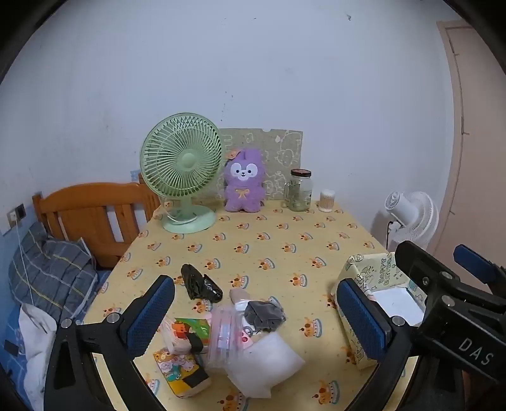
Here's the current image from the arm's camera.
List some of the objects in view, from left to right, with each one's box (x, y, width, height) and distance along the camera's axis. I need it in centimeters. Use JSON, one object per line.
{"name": "green electric fan", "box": [140, 113, 83, 121], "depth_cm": 42.0}
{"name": "black plastic bag", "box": [181, 264, 42, 39], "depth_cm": 34.7}
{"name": "gray cloth", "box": [198, 128, 105, 71], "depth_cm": 69.7}
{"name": "purple plush toy", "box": [224, 149, 41, 63], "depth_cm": 68.1}
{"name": "white foam sheet", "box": [226, 332, 79, 66], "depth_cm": 20.5}
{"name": "gray cloth", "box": [244, 301, 42, 30], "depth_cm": 25.9}
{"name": "glass jar", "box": [284, 169, 29, 43], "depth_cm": 65.6}
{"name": "cotton swab container", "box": [318, 189, 17, 23], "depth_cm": 68.9}
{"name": "patterned storage box", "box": [331, 253, 95, 116], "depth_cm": 28.0}
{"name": "white foam sheet", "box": [372, 287, 52, 39], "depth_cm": 26.5}
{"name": "white electric fan", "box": [385, 191, 54, 58], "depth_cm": 63.1}

